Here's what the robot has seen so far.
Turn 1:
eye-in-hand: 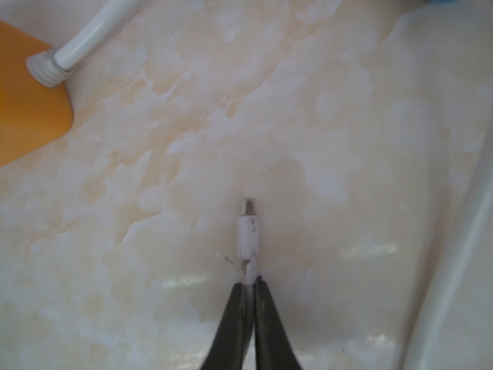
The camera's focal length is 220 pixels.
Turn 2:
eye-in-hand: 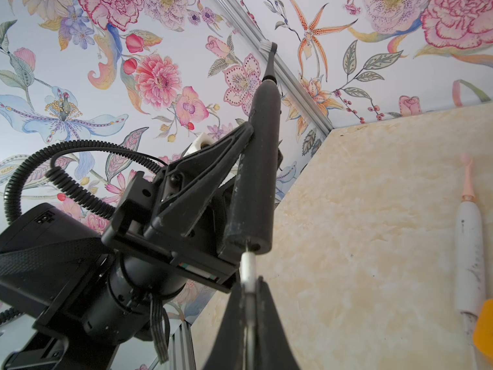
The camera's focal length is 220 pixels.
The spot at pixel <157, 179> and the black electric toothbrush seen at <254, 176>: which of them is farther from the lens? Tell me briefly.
The spot at pixel <157, 179> is further.
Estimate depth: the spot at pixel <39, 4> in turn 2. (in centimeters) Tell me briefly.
Around 48.5 centimeters.
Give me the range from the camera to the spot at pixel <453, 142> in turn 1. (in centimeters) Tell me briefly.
The camera is 8.3 centimeters from the spot at pixel <453, 142> in turn 1.
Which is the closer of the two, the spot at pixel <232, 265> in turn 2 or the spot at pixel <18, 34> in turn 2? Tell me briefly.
The spot at pixel <232, 265> in turn 2.
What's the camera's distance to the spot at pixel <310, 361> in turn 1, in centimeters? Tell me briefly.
The camera is 9.7 centimeters from the spot at pixel <310, 361> in turn 1.
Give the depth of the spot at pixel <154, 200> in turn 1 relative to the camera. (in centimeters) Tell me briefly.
It's about 10.3 centimeters away.
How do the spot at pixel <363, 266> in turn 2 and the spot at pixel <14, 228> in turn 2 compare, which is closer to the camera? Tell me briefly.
The closer one is the spot at pixel <14, 228> in turn 2.
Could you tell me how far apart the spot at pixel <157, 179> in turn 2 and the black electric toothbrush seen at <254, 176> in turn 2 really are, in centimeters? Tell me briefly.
About 7.9 centimeters.
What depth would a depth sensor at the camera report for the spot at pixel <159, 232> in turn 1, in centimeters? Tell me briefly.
I'd say 10.4 centimeters.
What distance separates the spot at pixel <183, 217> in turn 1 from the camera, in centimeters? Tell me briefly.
That's 10.2 centimeters.
